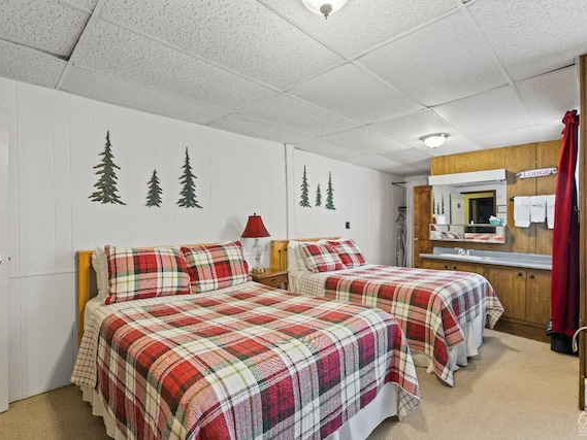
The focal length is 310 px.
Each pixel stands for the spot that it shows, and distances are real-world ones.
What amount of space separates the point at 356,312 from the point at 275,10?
1.74 metres

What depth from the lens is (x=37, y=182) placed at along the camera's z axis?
2326 millimetres

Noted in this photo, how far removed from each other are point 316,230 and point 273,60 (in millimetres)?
2990

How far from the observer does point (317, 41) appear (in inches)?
72.1

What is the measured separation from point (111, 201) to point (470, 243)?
4.55m

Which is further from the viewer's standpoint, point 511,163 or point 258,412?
point 511,163

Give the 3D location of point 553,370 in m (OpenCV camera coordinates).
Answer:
(2.24, 1.30, 2.76)

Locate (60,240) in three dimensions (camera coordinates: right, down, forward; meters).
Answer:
(-1.84, 0.16, 2.42)

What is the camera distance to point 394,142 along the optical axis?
13.4 ft

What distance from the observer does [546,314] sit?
3478 millimetres

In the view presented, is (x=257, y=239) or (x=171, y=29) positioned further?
(x=257, y=239)

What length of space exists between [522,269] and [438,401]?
2234mm

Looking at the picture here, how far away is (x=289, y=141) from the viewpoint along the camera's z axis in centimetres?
406

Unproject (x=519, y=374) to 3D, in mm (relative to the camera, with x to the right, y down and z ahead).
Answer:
(1901, 1304, 2682)

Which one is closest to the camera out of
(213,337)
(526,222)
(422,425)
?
(213,337)

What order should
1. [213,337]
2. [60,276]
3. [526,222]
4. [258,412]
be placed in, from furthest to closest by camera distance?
[526,222] → [60,276] → [213,337] → [258,412]

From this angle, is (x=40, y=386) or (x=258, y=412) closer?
(x=258, y=412)

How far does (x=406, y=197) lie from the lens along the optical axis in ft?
21.4

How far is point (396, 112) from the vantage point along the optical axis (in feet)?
9.95

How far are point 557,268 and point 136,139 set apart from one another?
4101 mm

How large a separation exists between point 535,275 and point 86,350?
14.3ft

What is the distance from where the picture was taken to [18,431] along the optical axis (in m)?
1.89

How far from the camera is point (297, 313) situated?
196 centimetres
